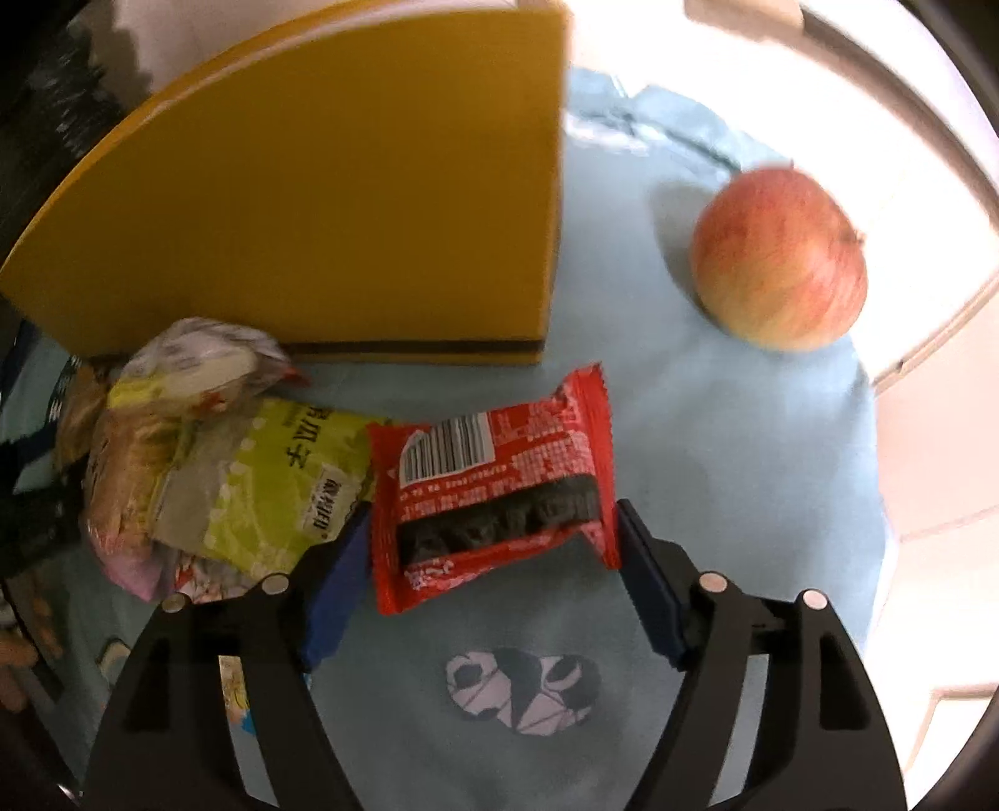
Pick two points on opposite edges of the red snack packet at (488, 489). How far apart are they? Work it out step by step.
Actual size ≈ 6.9 cm
Opposite edges: (373, 513), (614, 464)
Size in the image = √((614 − 373)² + (513 − 464)²) = 246 px
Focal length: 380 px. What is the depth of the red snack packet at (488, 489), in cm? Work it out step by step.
Distance = focal length × actual size / size in the image = 380 × 6.9 / 246 = 10.7 cm
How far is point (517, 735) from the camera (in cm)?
9.2
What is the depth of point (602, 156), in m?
0.202
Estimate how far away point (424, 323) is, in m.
0.121
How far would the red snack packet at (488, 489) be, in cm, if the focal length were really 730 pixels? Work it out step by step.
Distance = focal length × actual size / size in the image = 730 × 6.9 / 246 = 20.5 cm
